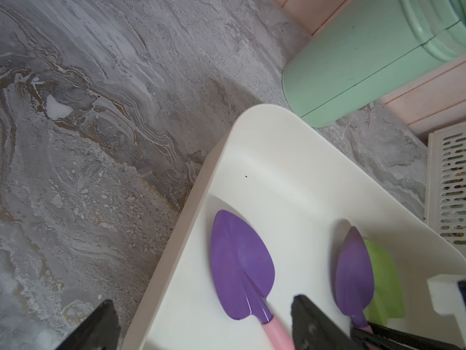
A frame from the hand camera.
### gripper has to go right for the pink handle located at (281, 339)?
yes

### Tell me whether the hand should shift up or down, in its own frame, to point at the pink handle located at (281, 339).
down

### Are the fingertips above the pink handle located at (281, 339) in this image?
yes

